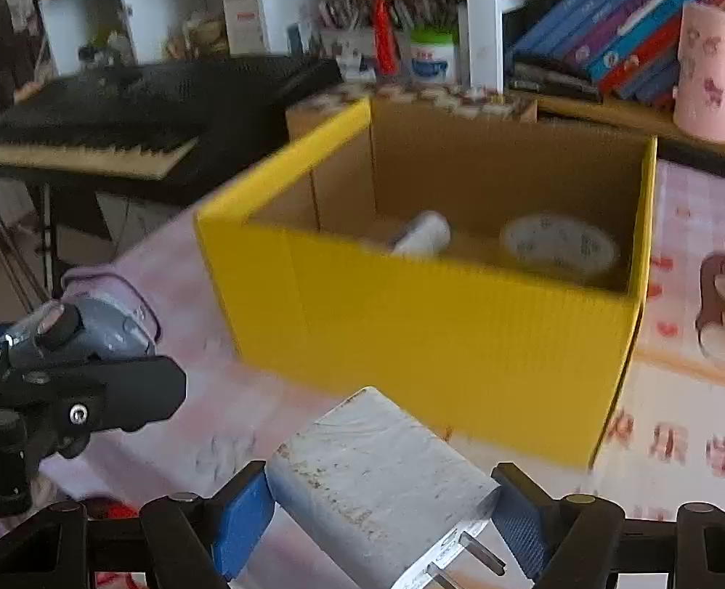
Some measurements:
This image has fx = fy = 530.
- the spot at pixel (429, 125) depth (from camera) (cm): 41.6
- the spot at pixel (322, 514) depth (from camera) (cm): 11.4
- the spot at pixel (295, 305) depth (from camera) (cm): 29.3
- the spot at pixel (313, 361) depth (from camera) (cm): 31.7
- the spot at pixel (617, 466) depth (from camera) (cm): 26.5
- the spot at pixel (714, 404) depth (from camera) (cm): 28.7
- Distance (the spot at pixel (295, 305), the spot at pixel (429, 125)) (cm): 20.7
